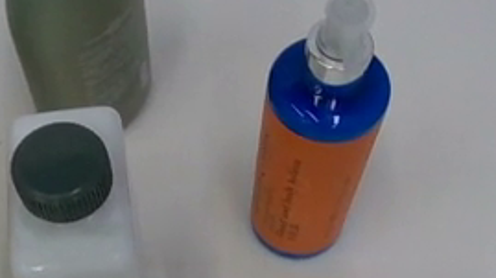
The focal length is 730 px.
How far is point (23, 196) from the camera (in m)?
0.256
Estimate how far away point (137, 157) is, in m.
0.468
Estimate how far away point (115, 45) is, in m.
0.405
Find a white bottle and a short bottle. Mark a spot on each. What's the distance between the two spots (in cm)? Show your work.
White bottle: pixel (76, 243), depth ≈ 26.2 cm
Short bottle: pixel (325, 109), depth ≈ 31.5 cm
Gap across the image ≈ 11.7 cm
Depth gap = 31.5 - 26.2 = 5.3 cm
Total distance = √(gap across the image² + depth gap²) = √(11.7² + 5.3²) = 12.8 cm
